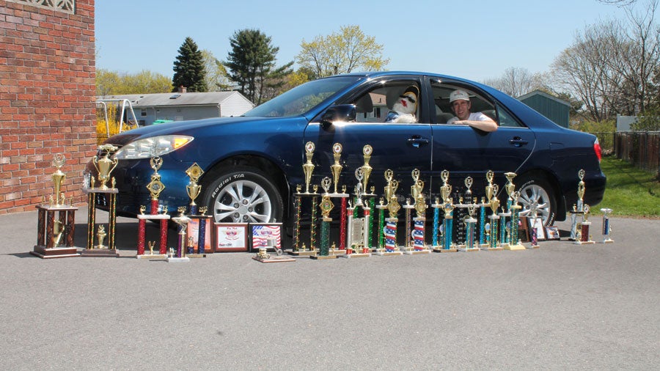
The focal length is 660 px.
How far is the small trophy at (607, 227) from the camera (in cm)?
712.5
